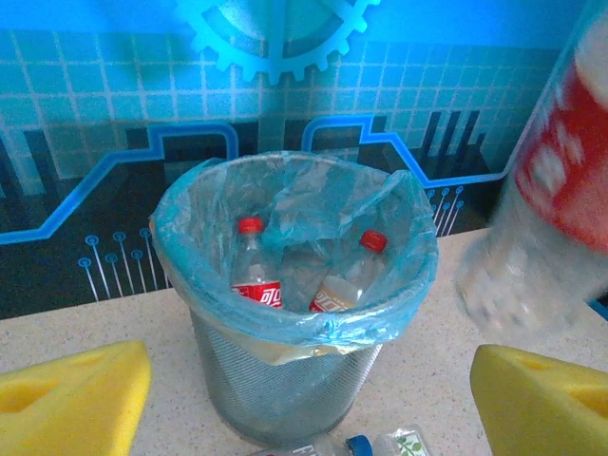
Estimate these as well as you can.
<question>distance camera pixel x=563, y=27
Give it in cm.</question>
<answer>61.2 centimeters</answer>
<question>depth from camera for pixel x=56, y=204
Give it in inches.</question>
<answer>19.2 inches</answer>
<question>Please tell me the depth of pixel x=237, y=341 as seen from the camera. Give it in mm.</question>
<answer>282 millimeters</answer>
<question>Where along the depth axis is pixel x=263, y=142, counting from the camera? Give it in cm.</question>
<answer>54.8 centimeters</answer>
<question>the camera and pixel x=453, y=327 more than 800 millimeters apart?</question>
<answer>no</answer>
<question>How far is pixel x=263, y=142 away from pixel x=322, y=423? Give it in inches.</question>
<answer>14.9 inches</answer>
